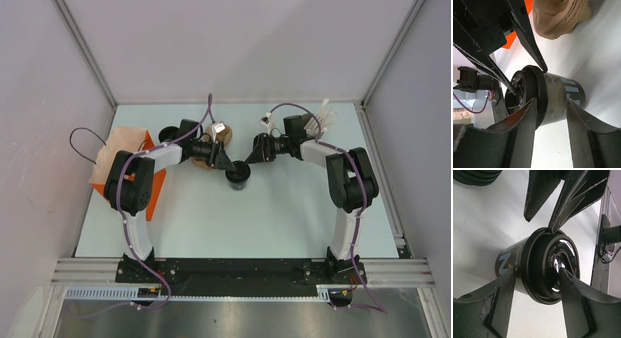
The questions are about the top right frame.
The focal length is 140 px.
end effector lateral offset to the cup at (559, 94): 10 millimeters right.
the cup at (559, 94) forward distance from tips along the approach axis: 17 millimeters.
